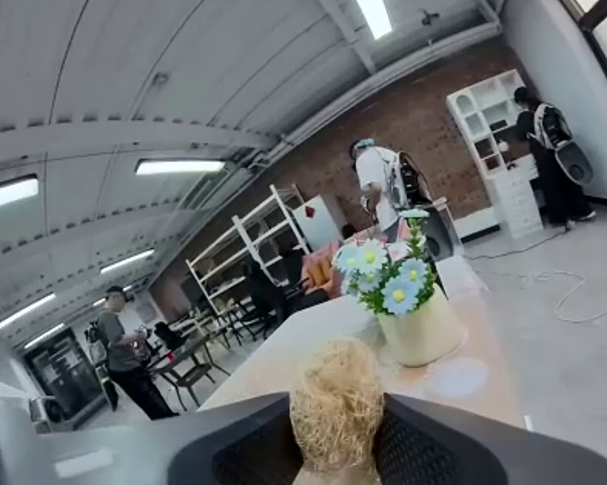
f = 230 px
nearest to cam (the surface at [415, 379]|the surface at [364, 316]) - the surface at [415, 379]
nearest to cam (the surface at [550, 210]|the surface at [285, 130]) - the surface at [550, 210]
nearest to cam (the surface at [276, 196]|the surface at [270, 183]) - the surface at [276, 196]
the surface at [398, 127] depth - 3.0 m
